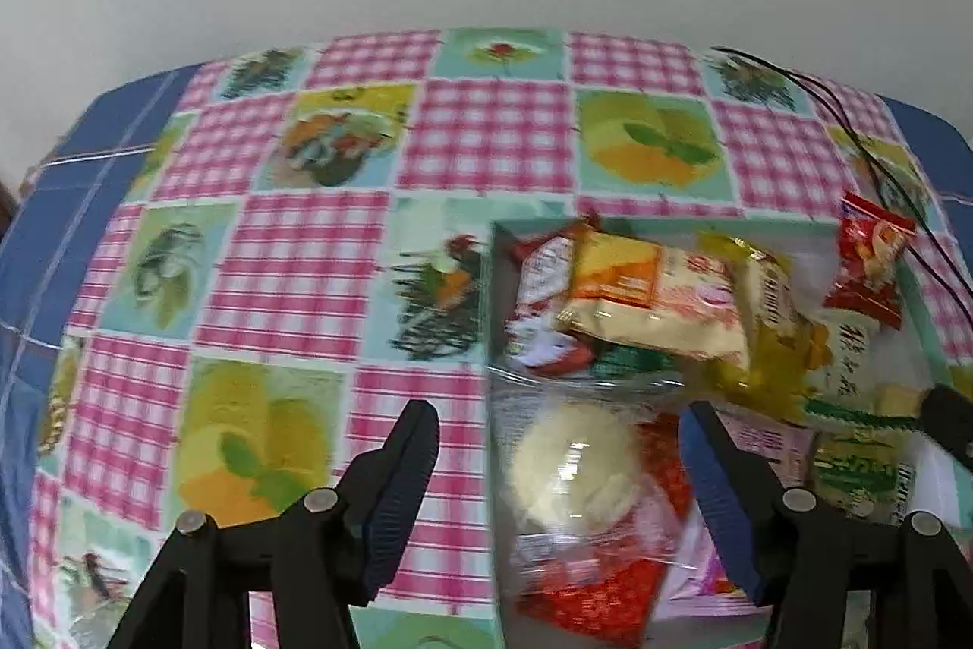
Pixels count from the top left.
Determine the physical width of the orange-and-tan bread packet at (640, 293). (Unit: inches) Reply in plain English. Edge to edge, the orange-and-tan bread packet at (640, 293) spans 1.8 in.
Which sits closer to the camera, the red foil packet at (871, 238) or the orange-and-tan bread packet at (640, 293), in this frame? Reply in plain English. For the red foil packet at (871, 238) versus the orange-and-tan bread packet at (640, 293), closer to the camera is the orange-and-tan bread packet.
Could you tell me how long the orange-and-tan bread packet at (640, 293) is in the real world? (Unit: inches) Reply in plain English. The maximum extent of the orange-and-tan bread packet at (640, 293) is roughly 2.9 in.
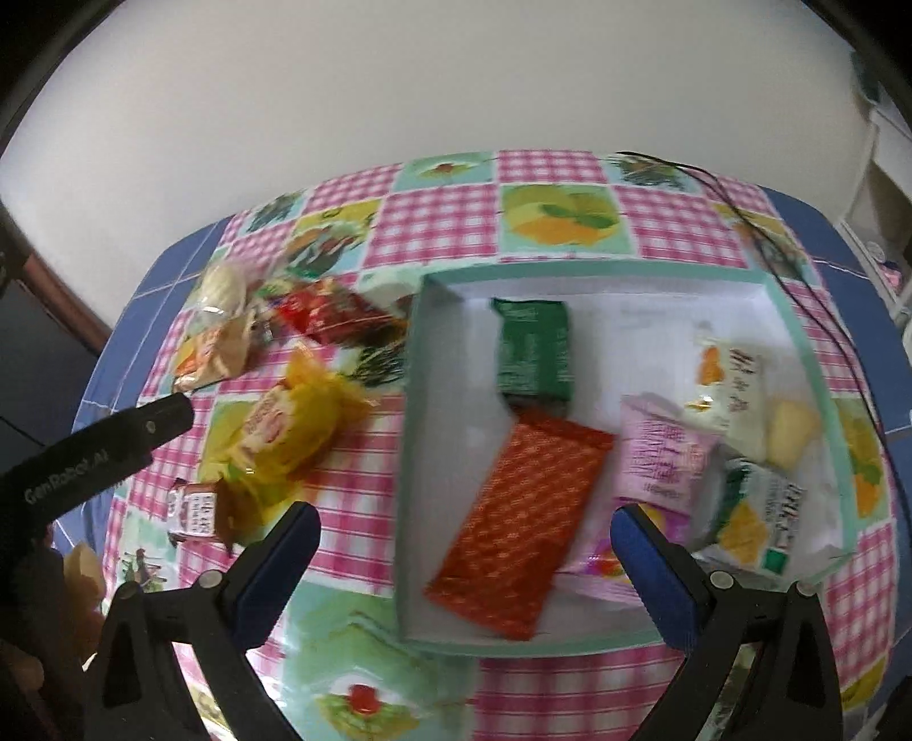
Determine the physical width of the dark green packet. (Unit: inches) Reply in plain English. Edge to edge, the dark green packet spans 1.6 in.
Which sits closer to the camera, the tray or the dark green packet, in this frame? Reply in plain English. For the tray versus the dark green packet, closer to the camera is the dark green packet.
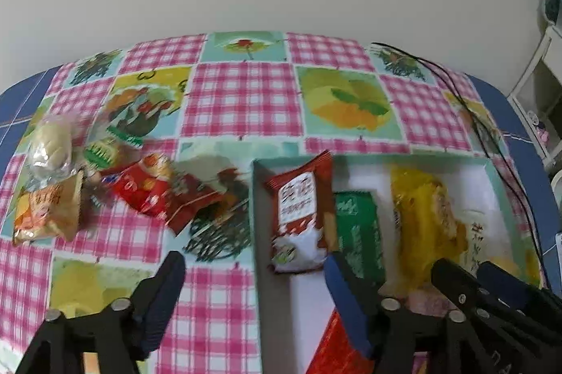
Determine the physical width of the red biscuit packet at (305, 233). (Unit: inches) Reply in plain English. Edge to edge, the red biscuit packet at (305, 233) spans 1.7 in.
